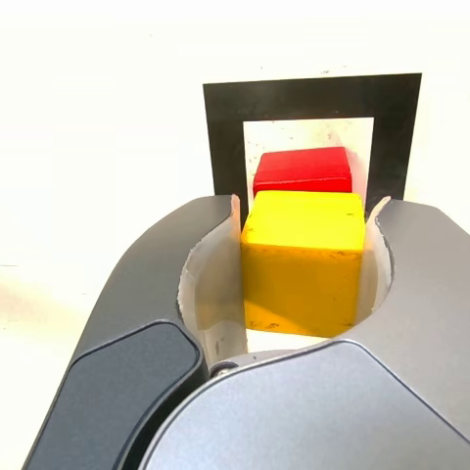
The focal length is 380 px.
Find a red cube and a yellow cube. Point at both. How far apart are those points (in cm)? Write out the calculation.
Red cube: pixel (305, 171), depth ≈ 16.4 cm
Yellow cube: pixel (303, 259), depth ≈ 11.6 cm
Difference across the image ≈ 3.6 cm
Depth difference = 16.4 − 11.6 = 4.8 cm
Total distance = √(difference across the image² + depth difference²) = √(3.6² + 4.8²) = 6.0 cm
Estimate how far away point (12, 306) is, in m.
0.282
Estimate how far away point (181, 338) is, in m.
0.071
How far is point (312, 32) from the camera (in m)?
0.164
